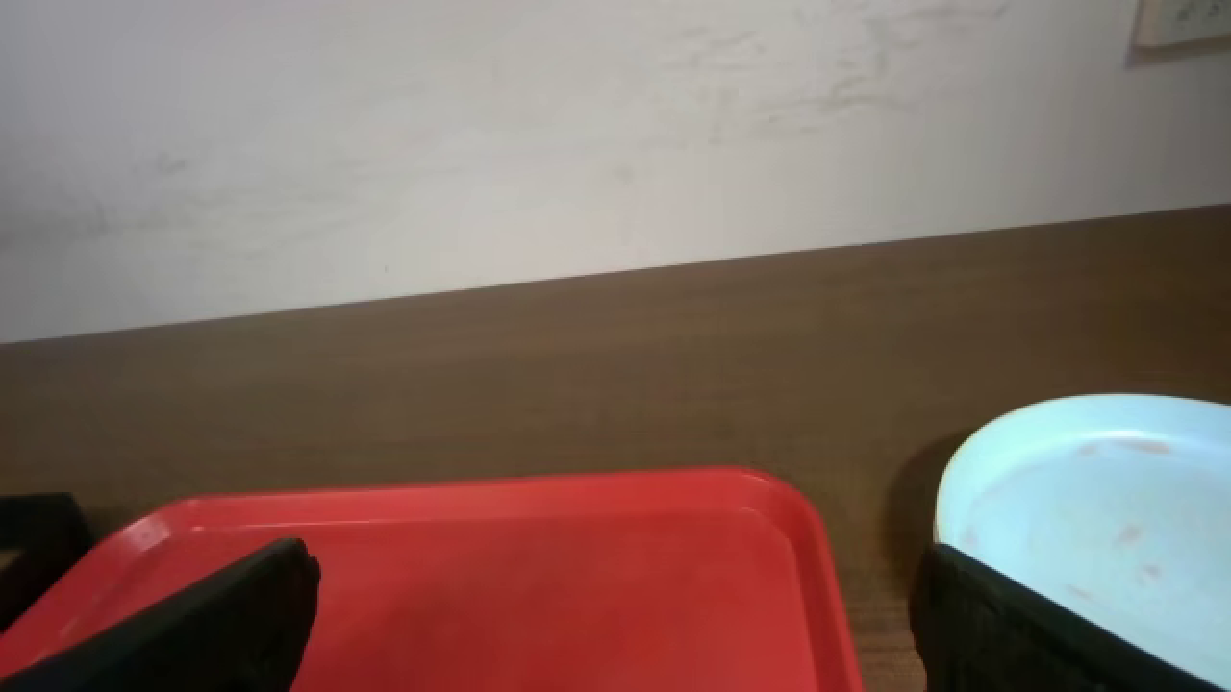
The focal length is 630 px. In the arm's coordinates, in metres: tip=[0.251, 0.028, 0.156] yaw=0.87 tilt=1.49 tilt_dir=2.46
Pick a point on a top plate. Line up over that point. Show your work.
Top plate: pixel (1097, 510)
Spot straight below the gripper: below the image
Error right in the image ~ 0.197 m
Error up in the image ~ 0.147 m
Image right, in the arm's axes = (cos(yaw), sin(yaw)) = (cos(0.87), sin(0.87)) = (0.645, 0.764)
Image up, in the arm's axes = (-sin(yaw), cos(yaw)) = (-0.764, 0.645)
Move = error right * image right + error up * image up = 0.197 * (0.645, 0.764) + 0.147 * (-0.764, 0.645) = (0.015, 0.245) m
Target = tip + move = (0.251, 0.028) + (0.015, 0.245) = (0.266, 0.273) m
Length of the move = sqrt(0.015**2 + 0.245**2) = 0.245 m
Lined up already (within 0.02 m)? 0.245 >= 0.02, so no
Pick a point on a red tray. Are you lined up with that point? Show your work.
Red tray: pixel (481, 558)
Spot straight below the gripper: below the image
Error right in the image ~ -0.099 m
Error up in the image ~ 0.162 m
Image right, in the arm's axes = (cos(yaw), sin(yaw)) = (cos(0.87), sin(0.87)) = (0.645, 0.764)
Image up, in the arm's axes = (-sin(yaw), cos(yaw)) = (-0.764, 0.645)
Move = error right * image right + error up * image up = -0.099 * (0.645, 0.764) + 0.162 * (-0.764, 0.645) = (-0.188, 0.029) m
Target = tip + move = (0.251, 0.028) + (-0.188, 0.029) = (0.063, 0.057) m
Length of the move = sqrt((-0.188)**2 + 0.029**2) = 0.190 m
Lined up (within 0.02 m)? 0.190 >= 0.02, so no
